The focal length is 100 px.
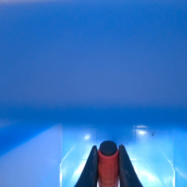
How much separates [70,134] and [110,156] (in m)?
0.06

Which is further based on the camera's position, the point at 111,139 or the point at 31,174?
the point at 111,139

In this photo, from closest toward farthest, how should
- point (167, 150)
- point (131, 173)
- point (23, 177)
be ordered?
point (131, 173)
point (23, 177)
point (167, 150)

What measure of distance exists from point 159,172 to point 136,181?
3.28 inches

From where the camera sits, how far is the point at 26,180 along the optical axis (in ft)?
0.28

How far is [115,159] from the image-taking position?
0.242 ft

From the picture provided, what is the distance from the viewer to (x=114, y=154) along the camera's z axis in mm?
77

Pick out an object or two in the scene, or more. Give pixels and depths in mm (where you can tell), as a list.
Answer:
- screwdriver [108, 165]: 73 mm
- bin [108, 64]

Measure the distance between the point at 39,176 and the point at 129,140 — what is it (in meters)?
0.09

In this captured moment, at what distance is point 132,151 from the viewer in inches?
4.43

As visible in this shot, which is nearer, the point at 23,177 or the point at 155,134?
the point at 23,177

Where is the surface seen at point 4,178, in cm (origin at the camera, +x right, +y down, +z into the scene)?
(-5.1, 4.6, 7.1)

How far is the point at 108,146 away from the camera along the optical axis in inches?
3.22

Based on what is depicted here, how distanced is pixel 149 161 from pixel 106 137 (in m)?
0.05

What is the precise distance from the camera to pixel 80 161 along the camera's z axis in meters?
0.13

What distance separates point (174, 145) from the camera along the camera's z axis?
10.3 centimetres

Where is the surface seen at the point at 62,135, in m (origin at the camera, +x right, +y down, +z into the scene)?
(-0.034, 0.045, 0.129)

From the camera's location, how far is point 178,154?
0.10m
